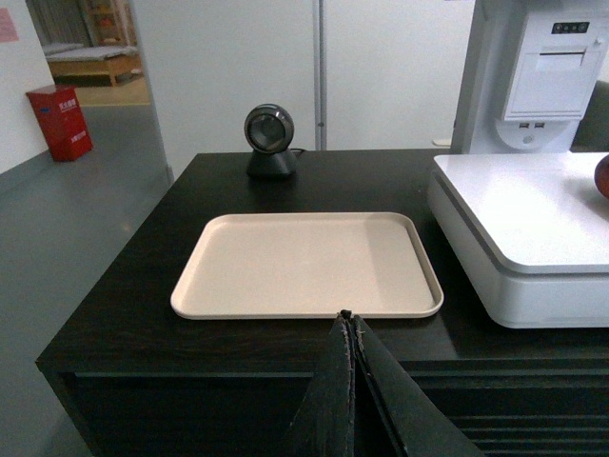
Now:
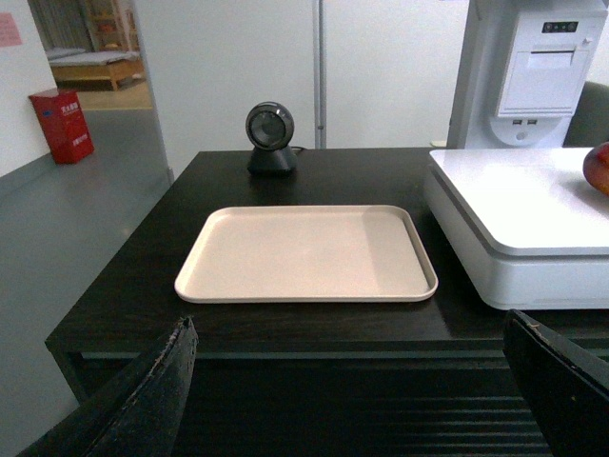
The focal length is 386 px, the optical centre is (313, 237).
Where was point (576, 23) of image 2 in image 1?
[587, 23]
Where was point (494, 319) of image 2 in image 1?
[503, 337]
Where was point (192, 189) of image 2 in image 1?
[190, 195]
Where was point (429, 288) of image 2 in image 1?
[434, 303]
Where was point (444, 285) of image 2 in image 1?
[450, 300]
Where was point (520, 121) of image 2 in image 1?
[527, 124]
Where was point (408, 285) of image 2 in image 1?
[413, 300]
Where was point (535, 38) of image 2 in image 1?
[544, 39]
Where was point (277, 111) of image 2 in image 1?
[276, 114]
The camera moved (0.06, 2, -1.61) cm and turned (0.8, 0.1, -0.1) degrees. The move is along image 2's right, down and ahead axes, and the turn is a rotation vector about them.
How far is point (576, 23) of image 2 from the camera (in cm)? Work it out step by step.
Same point in image 1: (587, 23)
Lens distortion: small
Without the rotation = (587, 23) rotated by (-0.8, -0.1, 0.1) degrees = (584, 31)
Disparity in x = 584 − 576 = 8 px, too small to triangulate
Estimated depth ≈ 53.9 cm
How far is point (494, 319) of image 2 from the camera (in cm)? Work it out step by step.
Same point in image 1: (503, 337)
Lens distortion: small
Without the rotation = (503, 337) rotated by (-0.8, -0.1, 0.1) degrees = (503, 343)
Disparity in y = 343 − 319 = 24 px
Pixels from centre = 343 − 237 = 106 px
Depth = (focal length × move down − pixels from centre × move ahead) ÷ disparity = (386 × 2 − 106 × (-1.61)) ÷ 24 = (772 − (-170.66)) ÷ 24 = 942.66 ÷ 24 = 39.3 cm
